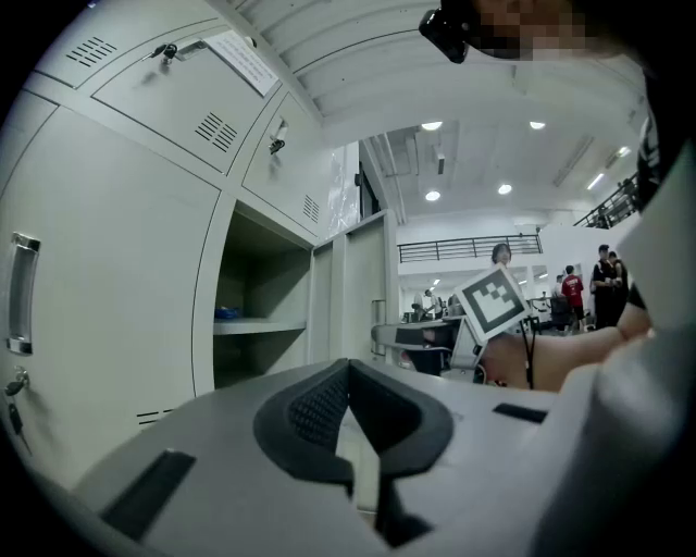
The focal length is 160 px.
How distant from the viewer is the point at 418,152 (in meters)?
3.565

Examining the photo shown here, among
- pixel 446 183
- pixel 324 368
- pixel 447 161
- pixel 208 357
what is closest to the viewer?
pixel 324 368

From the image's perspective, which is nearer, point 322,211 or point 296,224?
point 296,224

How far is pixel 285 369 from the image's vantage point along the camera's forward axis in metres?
0.471

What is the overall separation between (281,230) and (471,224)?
6.965m

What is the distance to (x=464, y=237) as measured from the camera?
511.7 cm

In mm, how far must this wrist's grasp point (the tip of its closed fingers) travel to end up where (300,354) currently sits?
413

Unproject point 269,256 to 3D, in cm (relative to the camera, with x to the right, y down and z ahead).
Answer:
(-28.6, -8.3, 57.5)

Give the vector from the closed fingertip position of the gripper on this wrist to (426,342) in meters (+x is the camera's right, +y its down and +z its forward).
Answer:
(0.087, 0.021, 0.065)

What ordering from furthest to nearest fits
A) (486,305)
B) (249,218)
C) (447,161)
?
(447,161)
(249,218)
(486,305)

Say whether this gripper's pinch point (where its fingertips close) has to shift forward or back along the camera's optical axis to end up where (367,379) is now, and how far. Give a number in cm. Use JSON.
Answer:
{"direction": "back", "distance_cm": 2.6}

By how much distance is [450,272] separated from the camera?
5.255 meters

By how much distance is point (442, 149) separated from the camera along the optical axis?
129.60 inches

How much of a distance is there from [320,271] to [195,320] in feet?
0.996

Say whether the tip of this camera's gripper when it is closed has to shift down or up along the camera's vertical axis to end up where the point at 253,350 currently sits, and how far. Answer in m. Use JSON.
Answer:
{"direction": "down", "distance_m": 0.221}

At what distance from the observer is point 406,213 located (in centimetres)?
591.2

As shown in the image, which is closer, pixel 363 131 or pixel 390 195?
pixel 363 131

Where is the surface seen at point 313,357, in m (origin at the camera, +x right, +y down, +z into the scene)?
(-0.083, 0.201, 0.390)

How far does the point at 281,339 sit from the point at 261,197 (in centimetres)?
42.2

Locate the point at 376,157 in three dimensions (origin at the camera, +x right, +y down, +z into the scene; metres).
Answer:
(0.793, -3.156, 3.664)

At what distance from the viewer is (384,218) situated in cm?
27.4

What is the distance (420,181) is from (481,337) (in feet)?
19.300

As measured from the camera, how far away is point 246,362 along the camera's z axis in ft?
1.827

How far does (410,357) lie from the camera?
0.216 m

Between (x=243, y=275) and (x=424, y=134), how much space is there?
191.48 inches

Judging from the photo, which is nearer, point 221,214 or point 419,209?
point 221,214

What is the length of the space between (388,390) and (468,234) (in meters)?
6.870
